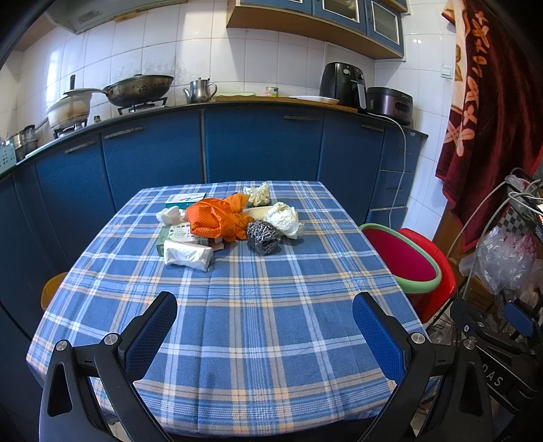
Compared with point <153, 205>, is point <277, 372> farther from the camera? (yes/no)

No.

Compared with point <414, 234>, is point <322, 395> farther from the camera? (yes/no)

No.

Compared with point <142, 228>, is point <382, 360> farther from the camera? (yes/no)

No.

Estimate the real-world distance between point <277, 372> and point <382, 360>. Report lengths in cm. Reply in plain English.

From point <277, 372> to point <382, 360> it is 13.7 cm.

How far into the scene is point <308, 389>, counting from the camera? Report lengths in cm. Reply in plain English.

The estimated depth of point <308, 389> from the camera is 15.5 cm.

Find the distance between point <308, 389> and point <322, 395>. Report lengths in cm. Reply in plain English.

From point <308, 389> to point <322, 395> it is 1.5 cm.

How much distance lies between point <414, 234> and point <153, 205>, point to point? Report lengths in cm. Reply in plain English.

The real-world distance between point <414, 234> and point <153, 205> is approximately 73.5 cm.

